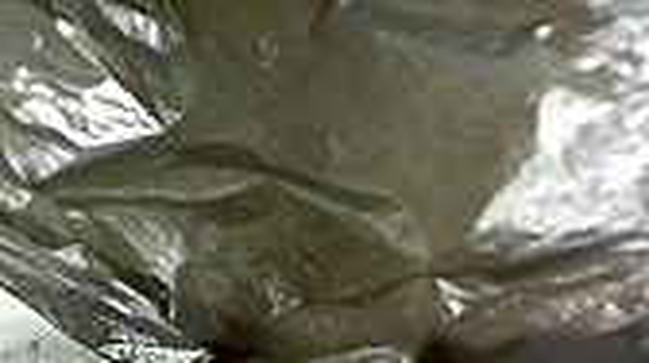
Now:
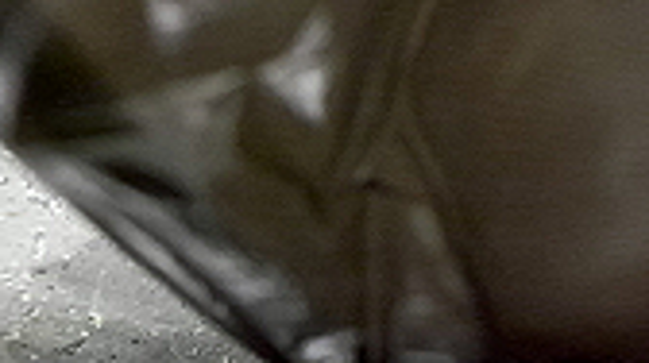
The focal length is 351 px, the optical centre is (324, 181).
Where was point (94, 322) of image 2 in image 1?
out of view
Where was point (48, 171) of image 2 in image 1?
out of view
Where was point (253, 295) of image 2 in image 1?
out of view
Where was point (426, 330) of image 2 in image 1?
out of view
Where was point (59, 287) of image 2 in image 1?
out of view
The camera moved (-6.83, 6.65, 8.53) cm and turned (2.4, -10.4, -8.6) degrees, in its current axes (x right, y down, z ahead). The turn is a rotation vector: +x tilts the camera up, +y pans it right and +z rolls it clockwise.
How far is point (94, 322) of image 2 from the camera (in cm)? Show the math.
Match in image 1: out of view, so can't triangulate
Depth ≈ 19.0 cm
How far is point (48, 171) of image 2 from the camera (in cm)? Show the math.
Match in image 1: out of view, so can't triangulate
Depth ≈ 11.0 cm
